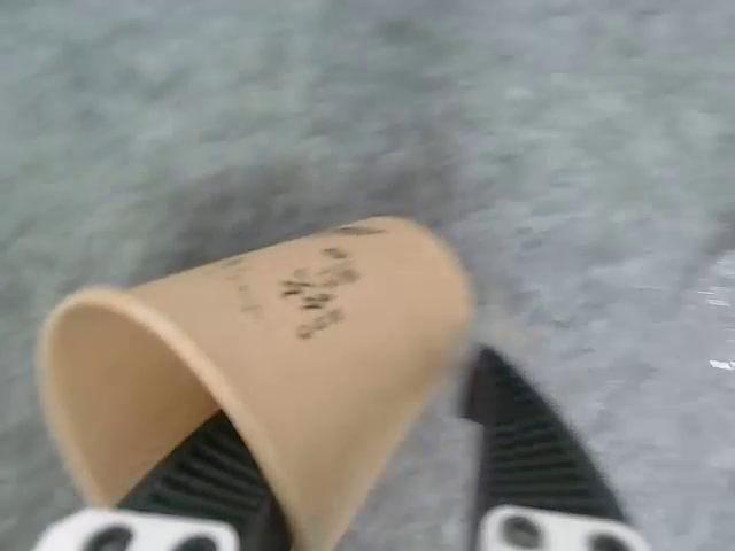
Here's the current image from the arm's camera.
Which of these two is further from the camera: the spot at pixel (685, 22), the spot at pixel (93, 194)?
the spot at pixel (685, 22)

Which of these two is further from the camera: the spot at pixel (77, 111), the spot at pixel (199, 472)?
the spot at pixel (77, 111)

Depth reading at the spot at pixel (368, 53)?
190 millimetres

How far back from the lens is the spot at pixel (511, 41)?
196 millimetres

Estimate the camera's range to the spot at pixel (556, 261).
205 millimetres

